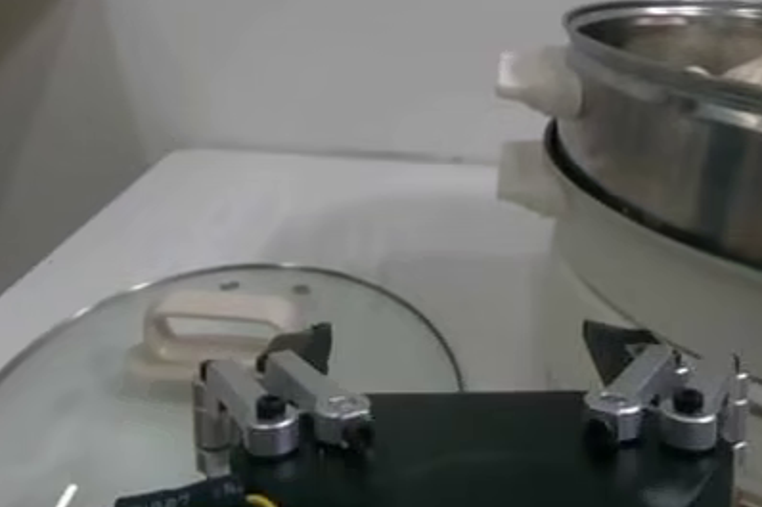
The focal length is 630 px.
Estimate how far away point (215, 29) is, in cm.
69.0
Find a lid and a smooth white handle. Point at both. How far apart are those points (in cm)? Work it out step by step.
Lid: pixel (73, 427), depth: about 35.3 cm
Smooth white handle: pixel (538, 81), depth: about 33.0 cm
Offset across the image: about 32.2 cm
Depth offset = 35.3 - 33.0 = 2.3 cm
Distance = sqrt(offset across the image^2 + depth offset^2) = sqrt(32.2^2 + 2.3^2) = 32.3 cm
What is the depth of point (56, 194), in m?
0.78
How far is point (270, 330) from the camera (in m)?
0.37
